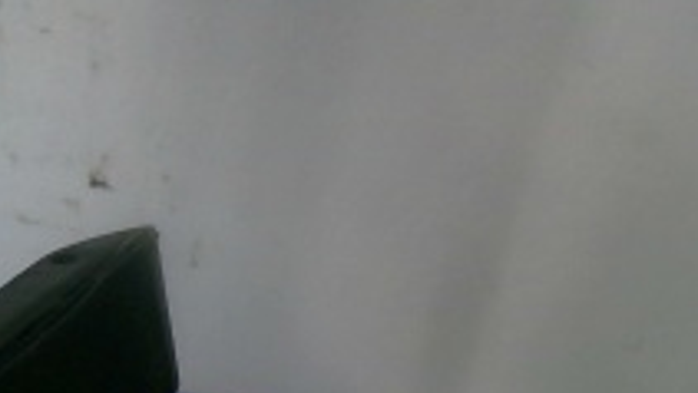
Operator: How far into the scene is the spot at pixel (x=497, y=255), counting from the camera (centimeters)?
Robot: 24 centimetres
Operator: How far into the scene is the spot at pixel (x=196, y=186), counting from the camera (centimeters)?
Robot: 26 centimetres
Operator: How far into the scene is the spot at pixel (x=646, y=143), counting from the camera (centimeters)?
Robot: 22 centimetres
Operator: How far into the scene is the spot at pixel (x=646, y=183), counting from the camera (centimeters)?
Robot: 23 centimetres
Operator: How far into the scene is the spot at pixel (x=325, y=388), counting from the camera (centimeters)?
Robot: 27 centimetres
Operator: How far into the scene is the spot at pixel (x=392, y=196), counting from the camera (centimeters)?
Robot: 24 centimetres
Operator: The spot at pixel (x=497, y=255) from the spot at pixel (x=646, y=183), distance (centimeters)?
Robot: 6 centimetres
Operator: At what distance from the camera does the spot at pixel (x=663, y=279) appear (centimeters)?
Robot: 23 centimetres
